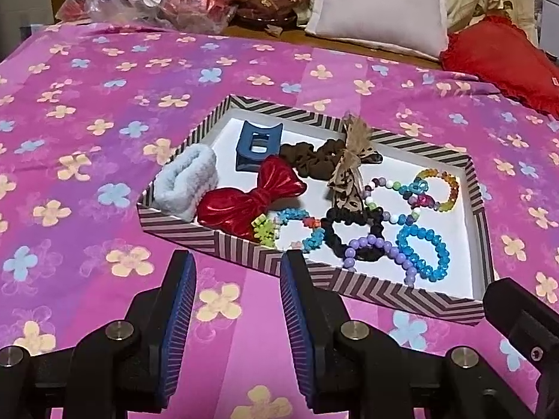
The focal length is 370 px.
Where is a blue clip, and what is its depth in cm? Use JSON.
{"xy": [257, 143], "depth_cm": 43.9}
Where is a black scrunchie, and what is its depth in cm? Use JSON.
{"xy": [370, 219], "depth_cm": 35.0}
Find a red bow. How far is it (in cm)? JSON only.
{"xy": [230, 211], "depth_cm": 34.0}
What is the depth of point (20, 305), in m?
0.265
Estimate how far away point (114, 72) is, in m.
0.626
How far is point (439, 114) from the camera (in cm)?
55.8
